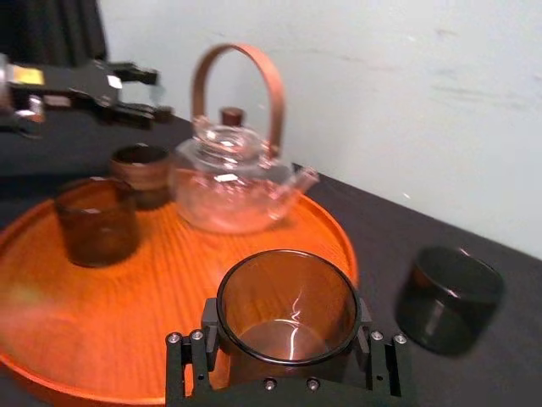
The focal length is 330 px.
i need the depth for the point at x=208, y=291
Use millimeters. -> Approximately 293 mm.
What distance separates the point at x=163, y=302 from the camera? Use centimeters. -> Approximately 27.5 cm.
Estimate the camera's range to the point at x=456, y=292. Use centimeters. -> 24.0 cm from the camera.
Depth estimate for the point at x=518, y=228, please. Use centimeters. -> The depth is 41.5 cm.
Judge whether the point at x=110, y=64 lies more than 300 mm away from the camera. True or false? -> True
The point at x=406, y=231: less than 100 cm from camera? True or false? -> True
